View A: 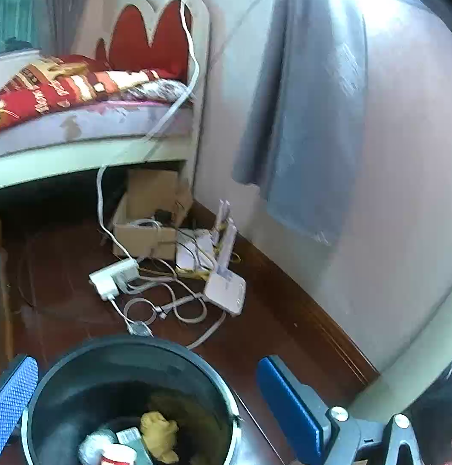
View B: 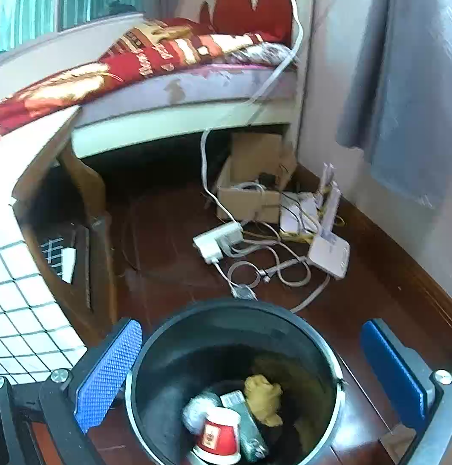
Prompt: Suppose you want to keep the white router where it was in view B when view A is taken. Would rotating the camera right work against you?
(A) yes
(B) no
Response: A

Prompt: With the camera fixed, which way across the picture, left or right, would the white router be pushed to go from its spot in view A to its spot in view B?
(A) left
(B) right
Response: B

